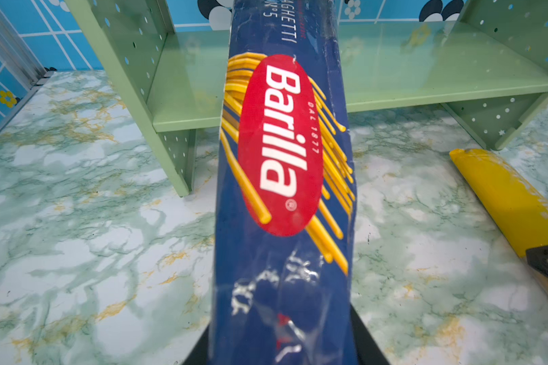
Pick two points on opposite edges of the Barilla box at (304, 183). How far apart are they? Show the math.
True span ≈ 5.3 cm
Endpoints: (218, 183), (355, 183)
Apparent span = 355 − 218 = 137 px
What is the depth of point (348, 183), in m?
0.090
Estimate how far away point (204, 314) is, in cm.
23.2
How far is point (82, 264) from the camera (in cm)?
25.7
